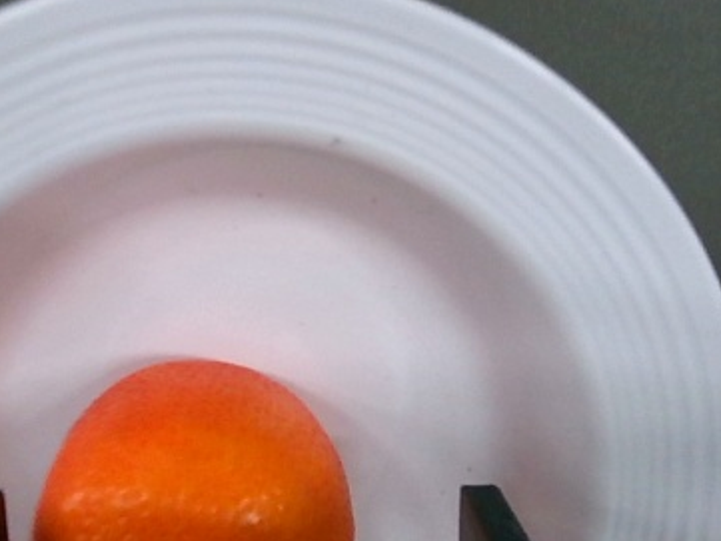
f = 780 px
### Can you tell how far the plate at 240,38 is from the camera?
Around 15.2 centimeters

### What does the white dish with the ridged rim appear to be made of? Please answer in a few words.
Glazed ceramic or a similar material

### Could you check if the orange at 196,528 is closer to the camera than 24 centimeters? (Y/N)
Y

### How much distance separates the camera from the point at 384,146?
Around 15.9 centimeters

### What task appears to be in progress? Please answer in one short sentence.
The gripper appears to be picking up or placing an orange fruit on a plate.

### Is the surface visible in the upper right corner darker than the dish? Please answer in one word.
Yes

